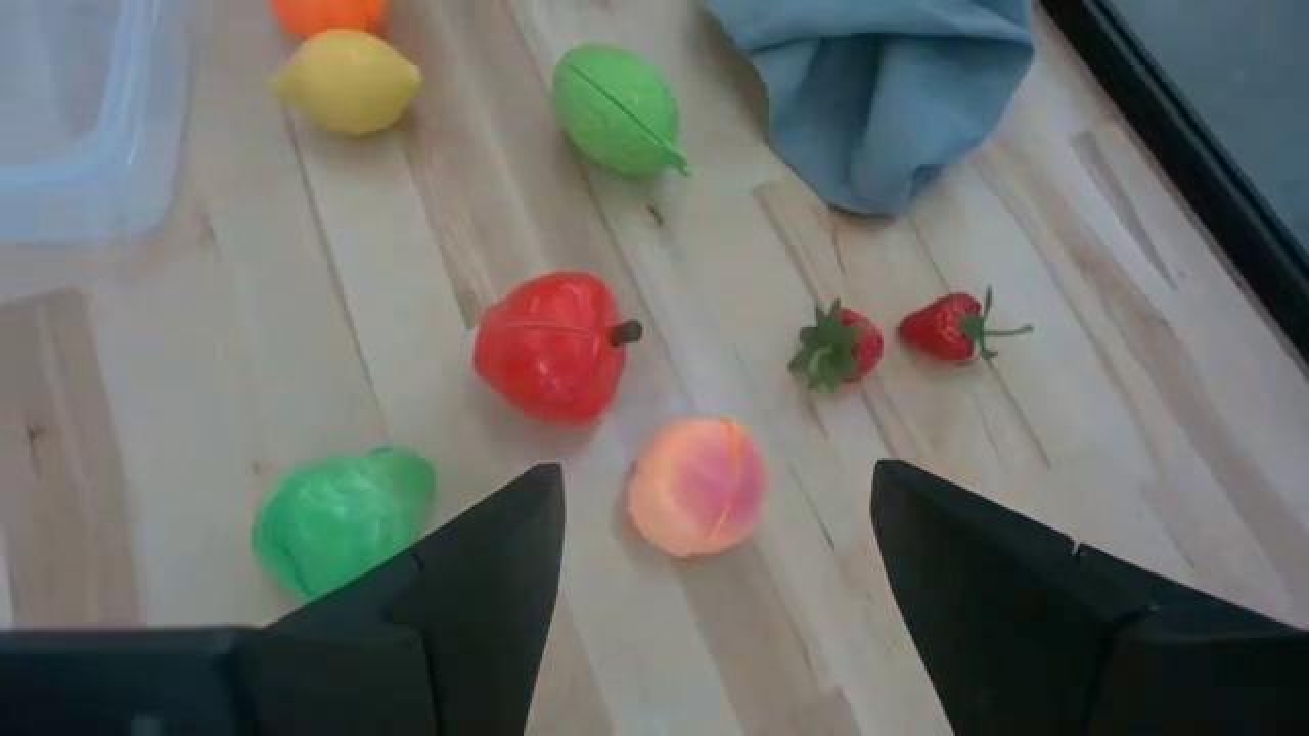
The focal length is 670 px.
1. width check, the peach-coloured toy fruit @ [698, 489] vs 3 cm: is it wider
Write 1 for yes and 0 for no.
1
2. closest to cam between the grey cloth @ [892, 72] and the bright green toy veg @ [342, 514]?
That's the bright green toy veg.
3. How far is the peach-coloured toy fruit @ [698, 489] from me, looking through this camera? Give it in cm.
About 24.1 cm from the camera.
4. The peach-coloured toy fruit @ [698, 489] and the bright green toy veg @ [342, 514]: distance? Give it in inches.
About 4.8 in.
